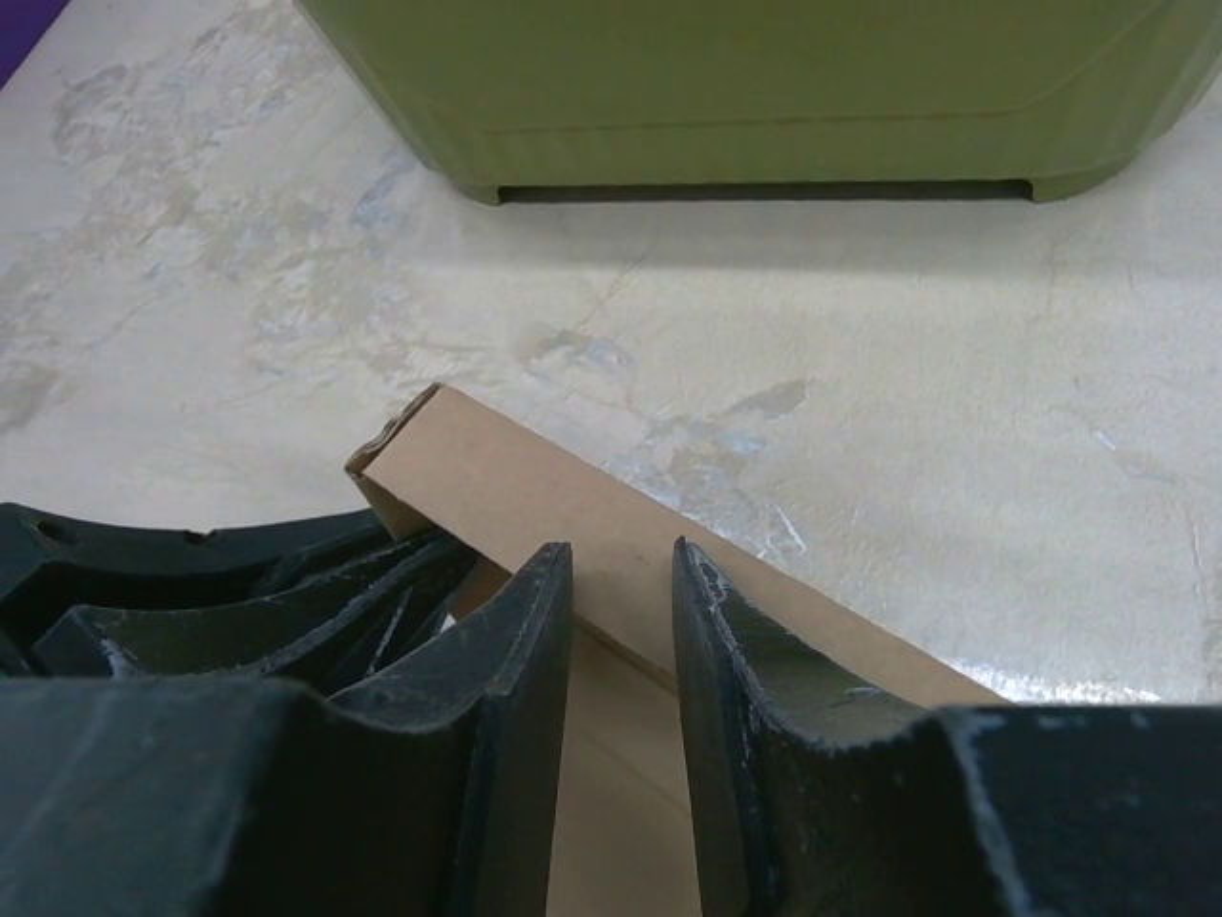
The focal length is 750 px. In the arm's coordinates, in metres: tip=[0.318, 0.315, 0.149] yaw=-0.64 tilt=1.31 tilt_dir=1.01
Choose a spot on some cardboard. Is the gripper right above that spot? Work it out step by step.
Cardboard: pixel (451, 463)
Where the gripper would land: (627, 569)
Gap right in the image ≈ -0.040 m
Gap up in the image ≈ 0.027 m
Image right, in the arm's axes = (cos(yaw), sin(yaw)) = (cos(-0.64), sin(-0.64)) = (0.802, -0.597)
Image up, in the arm's axes = (-sin(yaw), cos(yaw)) = (0.597, 0.802)
Move = gap right * image right + gap up * image up = -0.040 * (0.802, -0.597) + 0.027 * (0.597, 0.802) = (-0.016, 0.046) m
New position = tip + move = (0.318, 0.315) + (-0.016, 0.046) = (0.302, 0.361) m
Length of the move = sqrt((-0.016)^2 + 0.046^2) = 0.049 m
Lined up (within 0.02 m)? 0.049 >= 0.02, so no
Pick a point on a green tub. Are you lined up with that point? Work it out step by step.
Green tub: pixel (527, 94)
Where the gripper would land: (627, 569)
Gap right in the image ≈ -0.049 m
Gap up in the image ≈ 0.198 m
Image right, in the arm's axes = (cos(yaw), sin(yaw)) = (cos(-0.64), sin(-0.64)) = (0.802, -0.597)
Image up, in the arm's axes = (-sin(yaw), cos(yaw)) = (0.597, 0.802)
Move = gap right * image right + gap up * image up = -0.049 * (0.802, -0.597) + 0.198 * (0.597, 0.802) = (0.079, 0.188) m
New position = tip + move = (0.318, 0.315) + (0.079, 0.188) = (0.397, 0.503) m
Length of the move = sqrt(0.079^2 + 0.188^2) = 0.204 m
Lined up (within 0.02 m)? 0.204 >= 0.02, so no
